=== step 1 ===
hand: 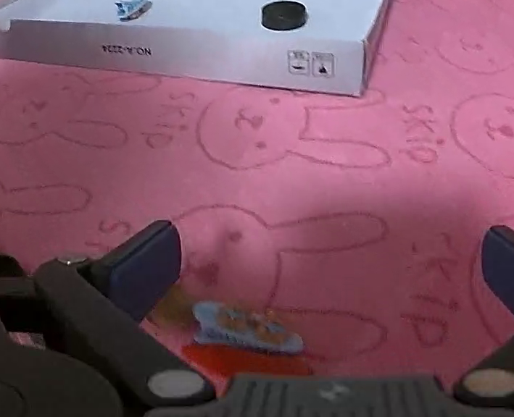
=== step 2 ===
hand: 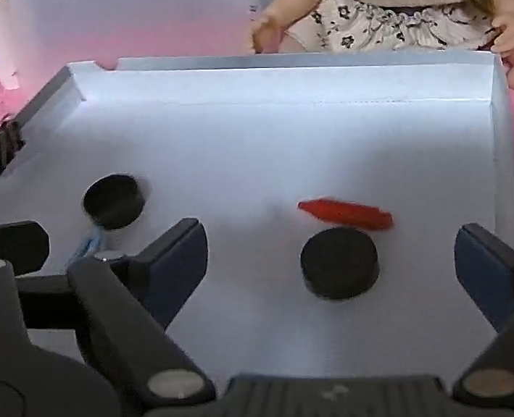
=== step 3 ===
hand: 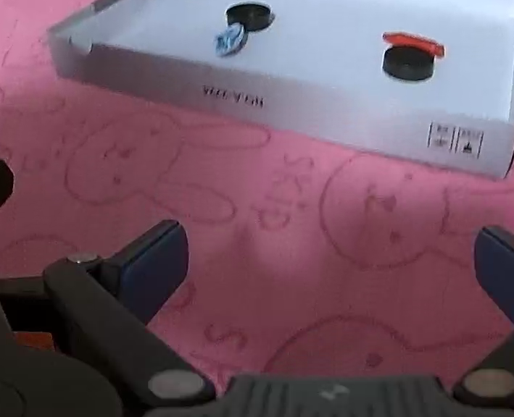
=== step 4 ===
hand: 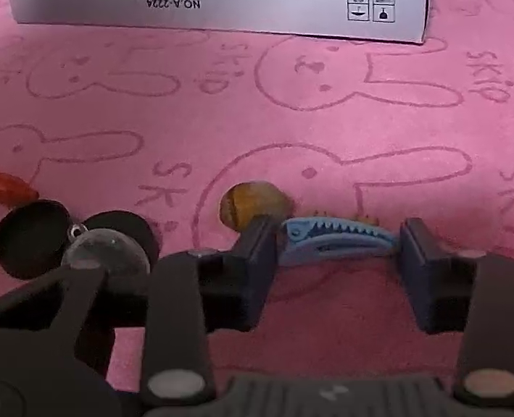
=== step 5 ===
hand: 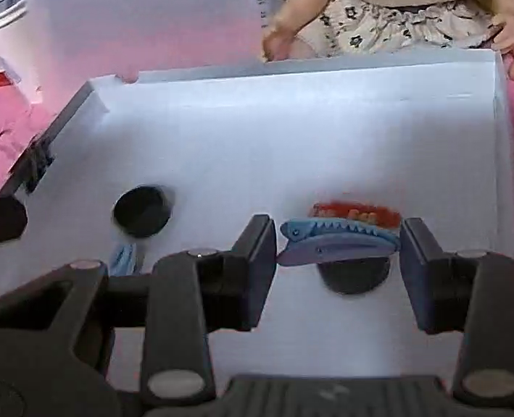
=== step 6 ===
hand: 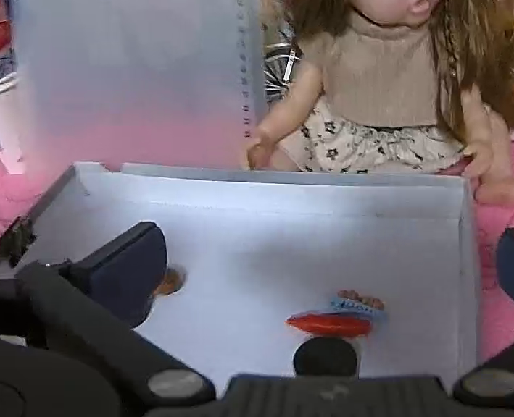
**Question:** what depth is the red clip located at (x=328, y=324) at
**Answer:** 29.1 centimetres

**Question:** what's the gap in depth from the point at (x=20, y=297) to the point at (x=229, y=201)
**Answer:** 29.9 centimetres

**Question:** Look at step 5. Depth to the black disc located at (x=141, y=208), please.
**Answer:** 31.2 centimetres

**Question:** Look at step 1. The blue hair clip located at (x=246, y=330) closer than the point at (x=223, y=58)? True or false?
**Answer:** true

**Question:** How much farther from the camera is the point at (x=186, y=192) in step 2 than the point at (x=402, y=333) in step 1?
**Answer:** 10.2 centimetres

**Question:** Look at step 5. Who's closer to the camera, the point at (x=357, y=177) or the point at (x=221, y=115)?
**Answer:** the point at (x=357, y=177)

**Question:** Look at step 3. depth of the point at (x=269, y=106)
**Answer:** 28.5 centimetres

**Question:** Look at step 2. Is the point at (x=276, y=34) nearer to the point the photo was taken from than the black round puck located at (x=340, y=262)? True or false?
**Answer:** false

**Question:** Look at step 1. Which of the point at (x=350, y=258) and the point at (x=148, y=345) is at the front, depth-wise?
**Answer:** the point at (x=148, y=345)

